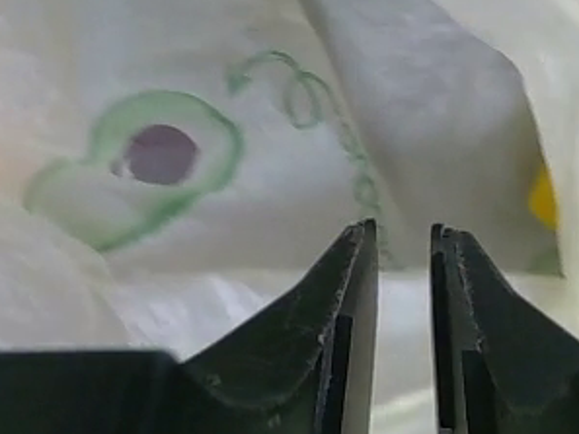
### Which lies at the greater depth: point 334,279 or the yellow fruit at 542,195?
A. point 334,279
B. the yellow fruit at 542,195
B

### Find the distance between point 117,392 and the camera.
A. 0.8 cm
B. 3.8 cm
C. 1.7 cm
B

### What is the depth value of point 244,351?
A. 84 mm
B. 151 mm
A

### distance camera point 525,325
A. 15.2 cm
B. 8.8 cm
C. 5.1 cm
B

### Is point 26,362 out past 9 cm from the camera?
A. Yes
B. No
B

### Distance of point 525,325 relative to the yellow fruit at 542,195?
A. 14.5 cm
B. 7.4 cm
A

